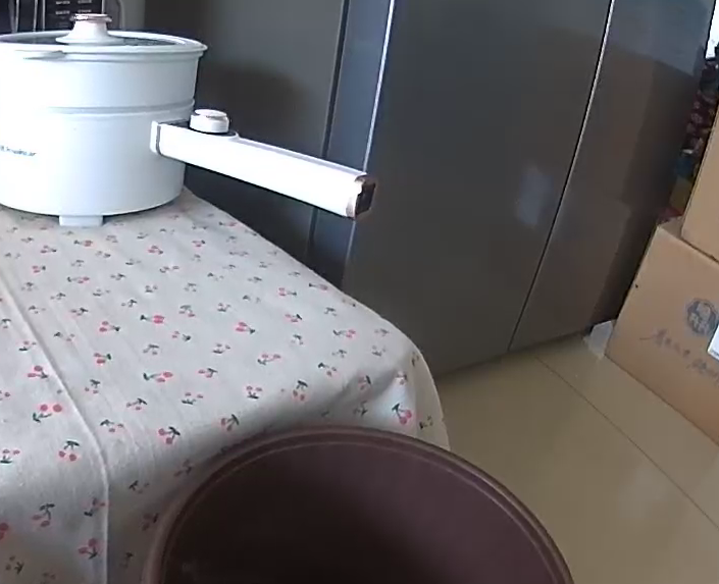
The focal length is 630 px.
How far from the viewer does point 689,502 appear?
3.005 ft

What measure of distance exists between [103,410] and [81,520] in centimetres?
6.6

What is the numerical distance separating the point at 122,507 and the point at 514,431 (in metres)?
0.74

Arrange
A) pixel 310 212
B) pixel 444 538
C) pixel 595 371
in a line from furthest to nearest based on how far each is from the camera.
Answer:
pixel 595 371, pixel 310 212, pixel 444 538

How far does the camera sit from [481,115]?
0.74 metres

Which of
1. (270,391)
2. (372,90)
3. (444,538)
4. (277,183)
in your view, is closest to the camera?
(270,391)

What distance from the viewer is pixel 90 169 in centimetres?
54.3

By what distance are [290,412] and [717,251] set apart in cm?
100.9

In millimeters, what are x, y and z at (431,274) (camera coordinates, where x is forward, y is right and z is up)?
(817, 94, 24)

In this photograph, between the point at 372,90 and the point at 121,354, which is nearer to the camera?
the point at 121,354

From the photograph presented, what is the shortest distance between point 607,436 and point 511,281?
317mm

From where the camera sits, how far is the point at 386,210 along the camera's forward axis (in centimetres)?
70.3

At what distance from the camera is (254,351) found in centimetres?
42.7

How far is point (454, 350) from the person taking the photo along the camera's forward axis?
94.8 centimetres

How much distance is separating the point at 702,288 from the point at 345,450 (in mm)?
961

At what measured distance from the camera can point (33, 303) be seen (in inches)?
16.83

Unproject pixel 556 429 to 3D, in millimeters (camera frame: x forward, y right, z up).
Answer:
(979, 328, -207)

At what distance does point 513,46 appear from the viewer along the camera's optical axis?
2.341ft

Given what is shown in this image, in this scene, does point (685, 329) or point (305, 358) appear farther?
point (685, 329)

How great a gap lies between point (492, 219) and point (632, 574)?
0.51 m

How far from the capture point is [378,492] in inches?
17.02

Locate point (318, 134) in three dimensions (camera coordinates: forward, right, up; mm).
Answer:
(706, -40, 181)
